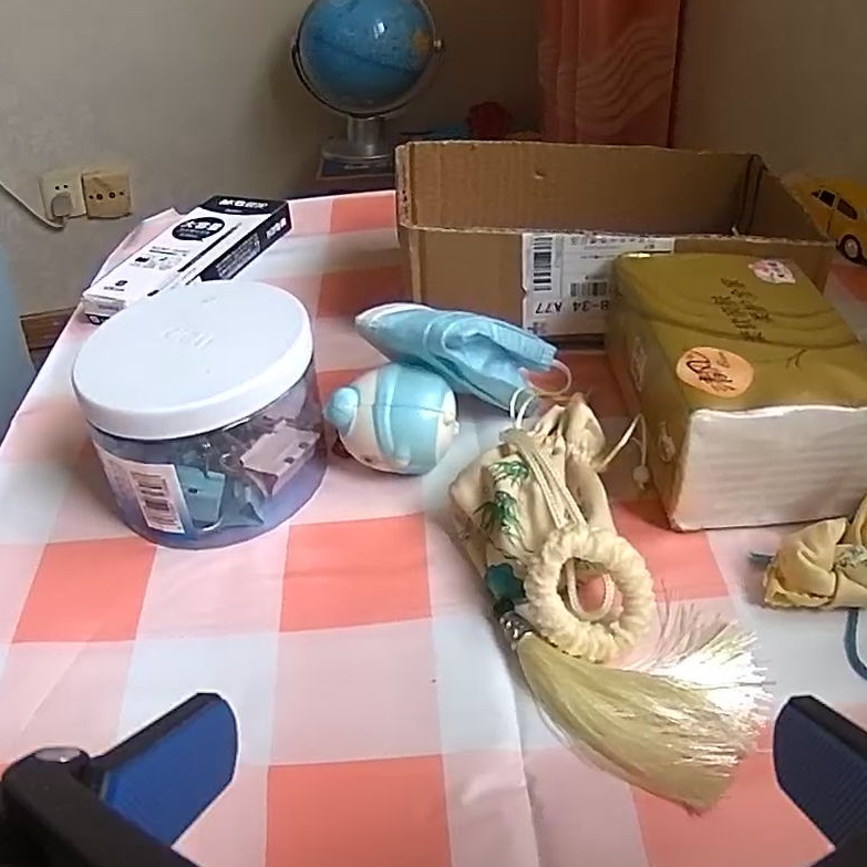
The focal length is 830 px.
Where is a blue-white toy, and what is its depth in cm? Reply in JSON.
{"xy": [395, 420], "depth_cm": 32.2}
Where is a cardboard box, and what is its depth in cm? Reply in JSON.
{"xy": [530, 250], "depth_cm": 38.3}
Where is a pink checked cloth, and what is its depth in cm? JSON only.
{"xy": [402, 785], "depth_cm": 24.1}
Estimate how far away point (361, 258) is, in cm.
50.5
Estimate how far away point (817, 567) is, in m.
0.285
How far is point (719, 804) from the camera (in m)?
0.234
